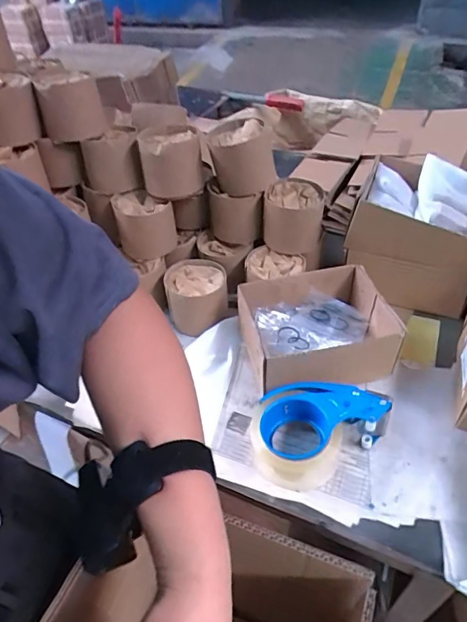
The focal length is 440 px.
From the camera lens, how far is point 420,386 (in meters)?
0.605

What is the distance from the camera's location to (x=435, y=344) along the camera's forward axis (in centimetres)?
63.3

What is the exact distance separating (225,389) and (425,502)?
284 mm

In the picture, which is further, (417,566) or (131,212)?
(131,212)

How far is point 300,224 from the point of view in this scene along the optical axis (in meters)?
0.668

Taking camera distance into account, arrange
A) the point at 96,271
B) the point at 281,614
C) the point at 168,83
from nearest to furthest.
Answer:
the point at 96,271 → the point at 281,614 → the point at 168,83

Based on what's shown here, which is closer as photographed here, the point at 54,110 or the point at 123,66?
the point at 54,110

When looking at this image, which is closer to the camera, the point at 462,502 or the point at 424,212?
the point at 462,502

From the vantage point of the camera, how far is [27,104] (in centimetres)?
66.7

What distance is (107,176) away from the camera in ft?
2.258

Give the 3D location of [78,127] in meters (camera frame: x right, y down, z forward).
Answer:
(-0.253, -0.301, 0.725)

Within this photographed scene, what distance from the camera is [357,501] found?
49.4 centimetres

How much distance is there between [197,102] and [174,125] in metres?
0.772

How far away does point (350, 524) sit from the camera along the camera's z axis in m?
0.481

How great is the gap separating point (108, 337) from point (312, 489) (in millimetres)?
321

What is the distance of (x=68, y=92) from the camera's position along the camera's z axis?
0.703 m

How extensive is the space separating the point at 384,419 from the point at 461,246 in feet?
0.823

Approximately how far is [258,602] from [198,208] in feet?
1.910

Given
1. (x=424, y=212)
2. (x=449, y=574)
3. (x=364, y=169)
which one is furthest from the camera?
(x=364, y=169)

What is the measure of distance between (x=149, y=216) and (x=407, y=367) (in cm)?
44.4

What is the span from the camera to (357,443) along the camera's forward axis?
0.540 metres

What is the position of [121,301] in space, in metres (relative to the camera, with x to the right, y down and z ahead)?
(-0.080, -0.007, 0.316)

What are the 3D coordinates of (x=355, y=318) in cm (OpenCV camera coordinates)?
(17.3, 1.0, 63.0)
